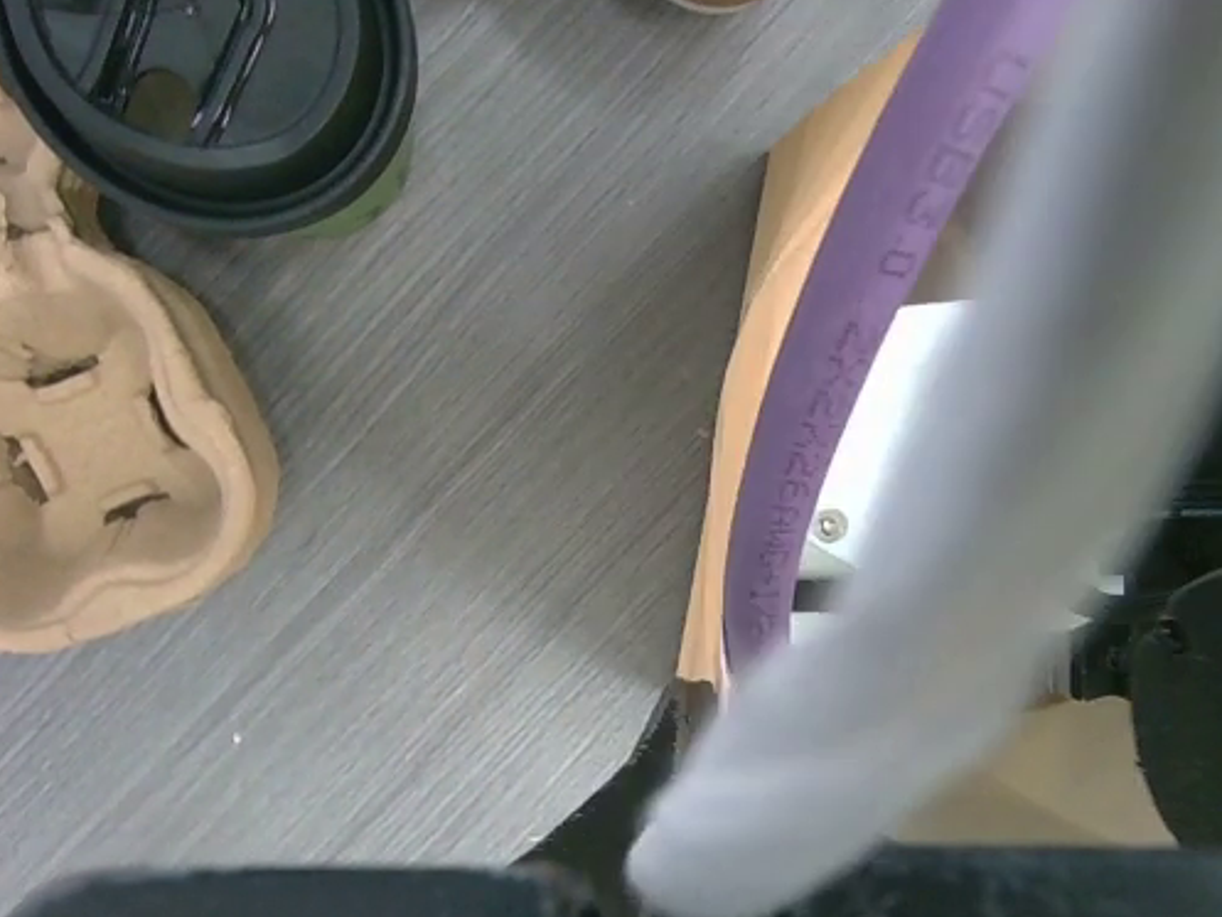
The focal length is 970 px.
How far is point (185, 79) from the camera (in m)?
0.211
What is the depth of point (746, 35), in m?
0.341
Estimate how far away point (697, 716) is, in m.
0.125
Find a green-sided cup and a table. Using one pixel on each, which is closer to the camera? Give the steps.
Green-sided cup: at (202, 87), depth ≈ 21.2 cm
Table: at (497, 404), depth ≈ 34.7 cm
Depths: 21.2 < 34.7
Answer: green-sided cup
